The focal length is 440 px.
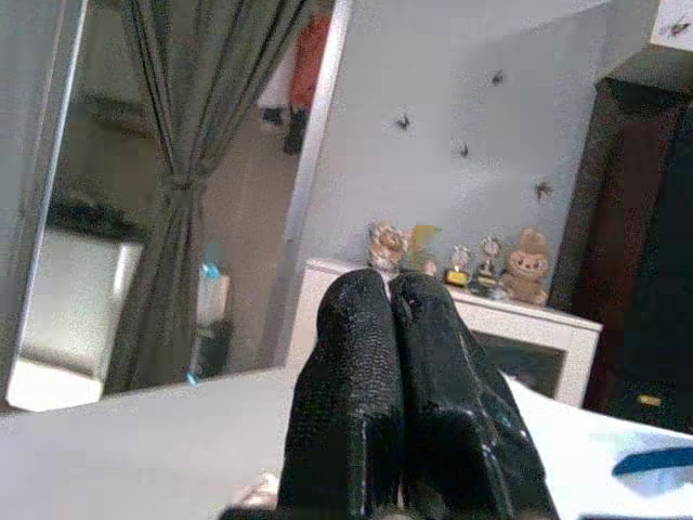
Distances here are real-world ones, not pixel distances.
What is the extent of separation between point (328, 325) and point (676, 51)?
1.467 meters

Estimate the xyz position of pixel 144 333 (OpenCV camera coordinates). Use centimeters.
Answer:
(-61.4, 21.2, 129.4)

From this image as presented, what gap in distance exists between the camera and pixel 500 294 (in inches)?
43.23

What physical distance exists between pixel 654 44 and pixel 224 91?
117.8 centimetres

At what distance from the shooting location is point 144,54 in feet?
4.147

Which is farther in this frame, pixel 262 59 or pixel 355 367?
pixel 262 59

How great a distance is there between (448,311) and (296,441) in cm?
3.4

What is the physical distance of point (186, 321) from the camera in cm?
129.7

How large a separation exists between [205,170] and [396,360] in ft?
4.474

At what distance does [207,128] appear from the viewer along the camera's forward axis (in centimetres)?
131.2

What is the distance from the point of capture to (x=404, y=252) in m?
1.377

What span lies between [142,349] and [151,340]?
0.124 ft

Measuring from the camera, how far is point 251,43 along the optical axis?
50.86 inches

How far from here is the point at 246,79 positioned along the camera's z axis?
129.9 centimetres

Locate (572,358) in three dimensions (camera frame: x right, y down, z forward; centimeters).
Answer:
(53.2, 23.2, 105.4)

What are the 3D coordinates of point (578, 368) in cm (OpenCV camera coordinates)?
(54.8, 25.8, 105.4)

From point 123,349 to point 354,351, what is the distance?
139.8 cm

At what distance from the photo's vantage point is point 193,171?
1.313 metres

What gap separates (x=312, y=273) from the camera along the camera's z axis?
1.079 metres

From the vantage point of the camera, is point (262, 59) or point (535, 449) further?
point (262, 59)
